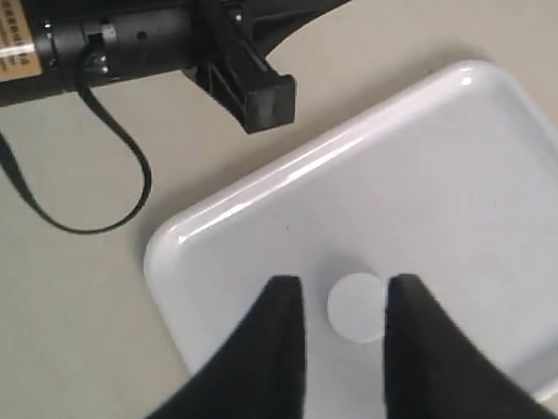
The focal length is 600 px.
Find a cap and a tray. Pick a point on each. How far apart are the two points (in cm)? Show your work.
Cap: pixel (357, 306), depth ≈ 35.3 cm
Tray: pixel (538, 251), depth ≈ 36.6 cm
Gap in the image plane ≈ 11.4 cm
Depth gap = 36.6 - 35.3 = 1.3 cm
Distance = √(gap in the image plane² + depth gap²) = √(11.4² + 1.3²) = 11.5 cm
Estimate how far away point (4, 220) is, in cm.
38.6
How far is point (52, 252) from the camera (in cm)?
37.9
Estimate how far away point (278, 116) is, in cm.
21.7
